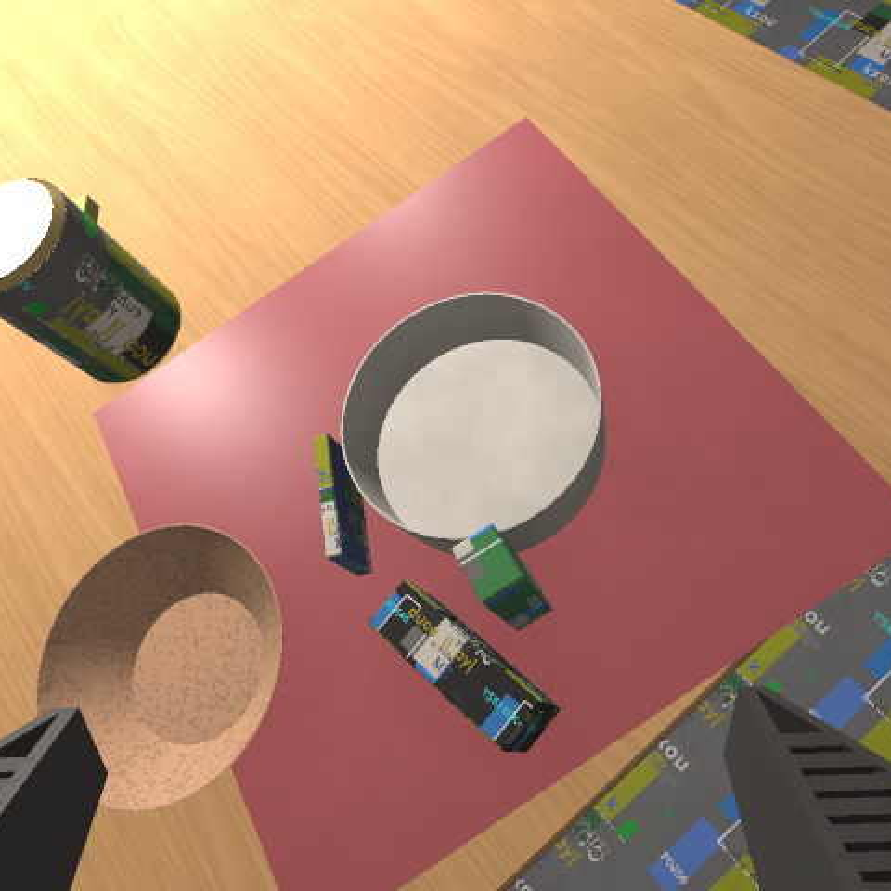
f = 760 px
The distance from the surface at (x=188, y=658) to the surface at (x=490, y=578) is 19.0 cm.
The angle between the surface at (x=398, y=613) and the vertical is 90 deg.
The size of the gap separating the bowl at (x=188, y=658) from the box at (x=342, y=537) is 2.9 cm.
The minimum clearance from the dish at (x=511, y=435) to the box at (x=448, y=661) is 2.2 cm.
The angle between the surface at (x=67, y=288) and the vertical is 0 deg.
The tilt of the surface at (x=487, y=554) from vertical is 90 deg.
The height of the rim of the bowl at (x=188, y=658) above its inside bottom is 3.5 cm.
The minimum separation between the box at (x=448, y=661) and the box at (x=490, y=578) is 1.4 cm.
